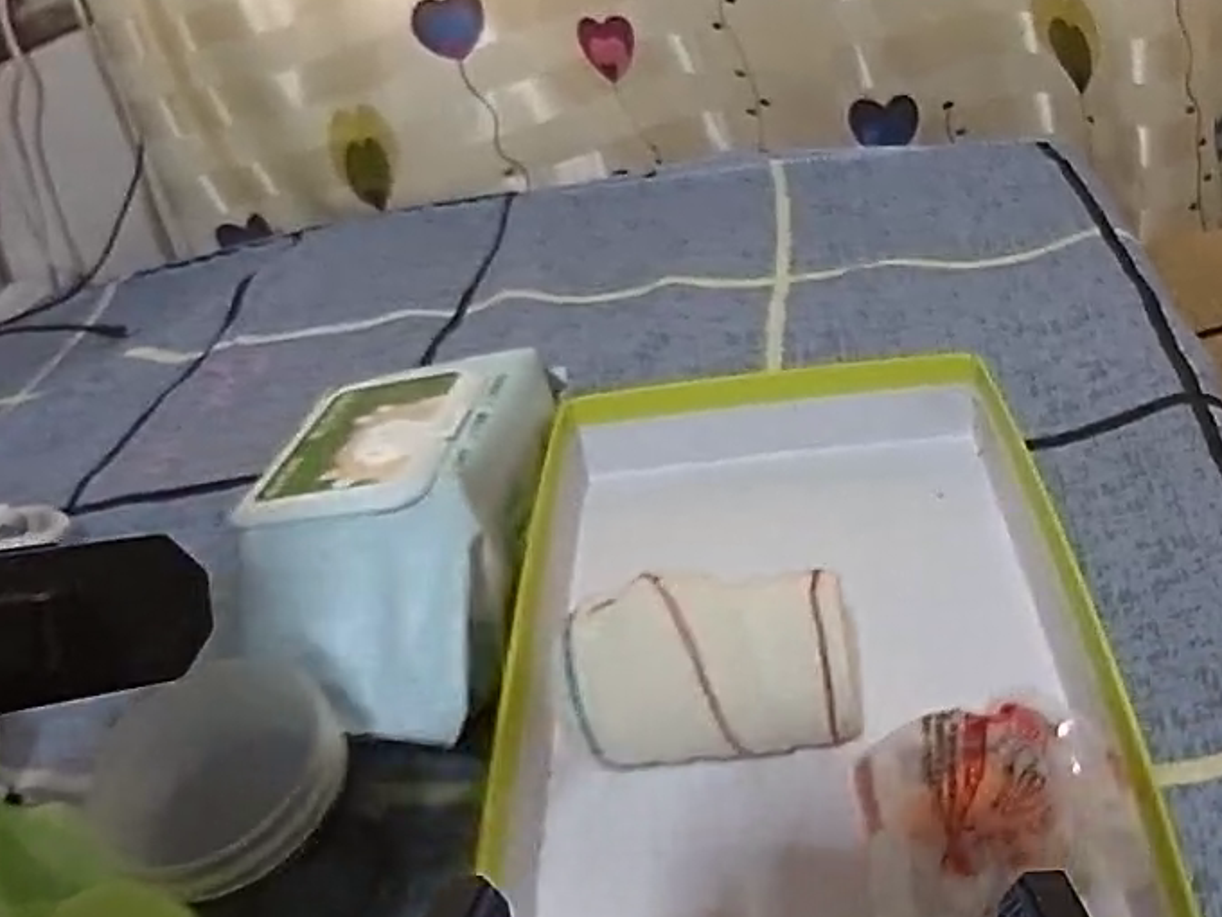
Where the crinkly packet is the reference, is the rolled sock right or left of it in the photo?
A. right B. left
B.
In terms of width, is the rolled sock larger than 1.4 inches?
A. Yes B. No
A.
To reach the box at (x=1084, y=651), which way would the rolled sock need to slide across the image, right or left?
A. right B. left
A.
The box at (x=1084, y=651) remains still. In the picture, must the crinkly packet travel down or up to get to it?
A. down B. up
B.
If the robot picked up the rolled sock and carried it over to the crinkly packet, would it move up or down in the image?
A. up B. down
B.
